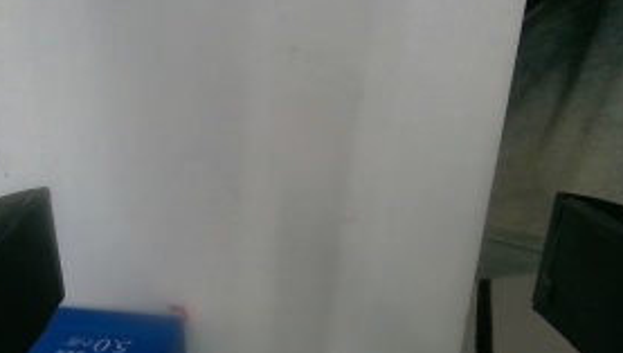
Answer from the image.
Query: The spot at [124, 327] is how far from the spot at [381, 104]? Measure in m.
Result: 0.164
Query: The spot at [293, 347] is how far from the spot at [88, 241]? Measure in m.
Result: 0.119
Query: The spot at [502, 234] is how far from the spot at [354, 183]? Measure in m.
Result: 0.170
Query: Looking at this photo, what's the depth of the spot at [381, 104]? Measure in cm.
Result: 21.2
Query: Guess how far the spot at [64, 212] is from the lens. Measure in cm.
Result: 22.9
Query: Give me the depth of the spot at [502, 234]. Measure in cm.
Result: 34.8
